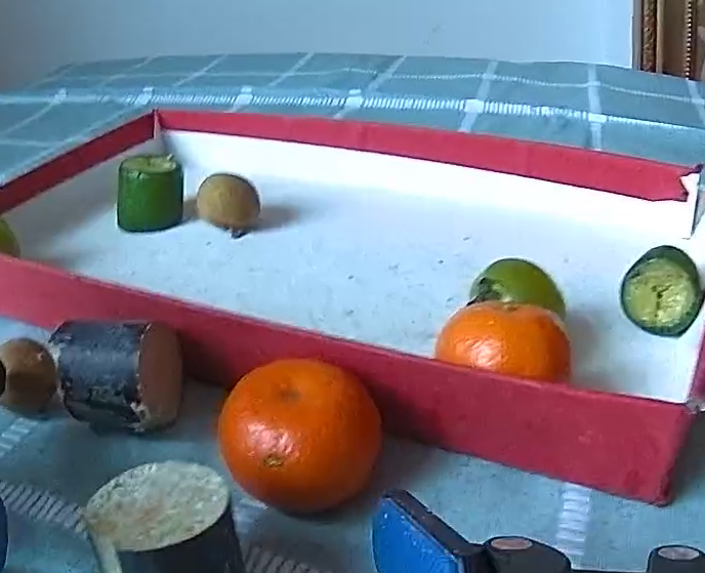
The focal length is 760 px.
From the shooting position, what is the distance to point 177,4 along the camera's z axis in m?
0.906

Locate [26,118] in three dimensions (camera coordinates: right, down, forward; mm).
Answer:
(-270, -146, 595)

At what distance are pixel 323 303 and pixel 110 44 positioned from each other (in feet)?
2.506

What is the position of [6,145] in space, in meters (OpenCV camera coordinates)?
(-0.259, -0.111, 0.535)

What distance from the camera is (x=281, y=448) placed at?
0.195 metres

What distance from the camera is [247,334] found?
235 millimetres

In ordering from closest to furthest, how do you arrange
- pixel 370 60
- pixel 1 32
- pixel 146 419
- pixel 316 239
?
pixel 146 419, pixel 316 239, pixel 370 60, pixel 1 32

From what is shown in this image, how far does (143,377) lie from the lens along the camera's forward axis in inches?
8.83

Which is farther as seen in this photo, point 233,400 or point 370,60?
point 370,60

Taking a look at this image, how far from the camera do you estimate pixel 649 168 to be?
34.7 centimetres

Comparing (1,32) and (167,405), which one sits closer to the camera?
(167,405)

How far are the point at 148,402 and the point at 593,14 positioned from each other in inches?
33.67

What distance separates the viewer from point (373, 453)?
0.206 metres

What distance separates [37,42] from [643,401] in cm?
95.4

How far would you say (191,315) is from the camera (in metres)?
0.242

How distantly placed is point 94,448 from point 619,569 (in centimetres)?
16.3

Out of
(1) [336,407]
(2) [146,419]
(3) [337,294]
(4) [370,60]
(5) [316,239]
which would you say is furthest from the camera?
(4) [370,60]

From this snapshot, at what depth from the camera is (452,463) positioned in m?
0.224

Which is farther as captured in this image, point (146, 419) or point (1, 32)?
point (1, 32)

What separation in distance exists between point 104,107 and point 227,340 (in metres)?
0.430

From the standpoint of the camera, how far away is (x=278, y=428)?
0.197m

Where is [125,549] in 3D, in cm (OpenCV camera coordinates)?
(-4.3, 5.2, 13.9)

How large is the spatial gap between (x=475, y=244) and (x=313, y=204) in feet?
0.290
